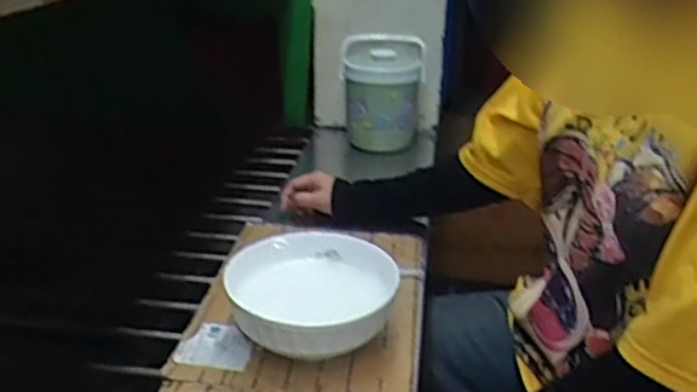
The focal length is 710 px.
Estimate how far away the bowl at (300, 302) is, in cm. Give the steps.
Endpoints: (222, 283), (400, 283)
Physical span ~ 18.7 cm
Apparent span = 400 - 222 = 178 px
Distance from the camera = focal length * physical span / apparent span = 710 * 18.7 / 178 = 74.6 cm
